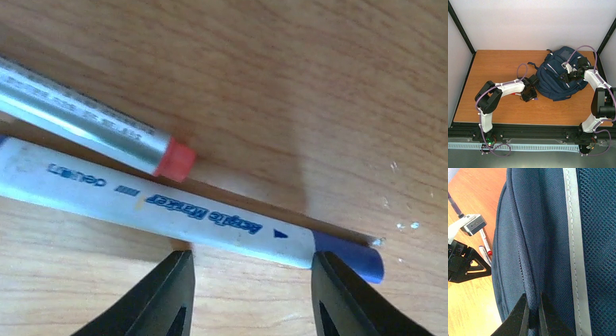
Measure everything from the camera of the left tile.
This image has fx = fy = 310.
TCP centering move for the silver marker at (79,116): Left: 4 cm, then up: 5 cm
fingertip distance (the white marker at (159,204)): 4 cm
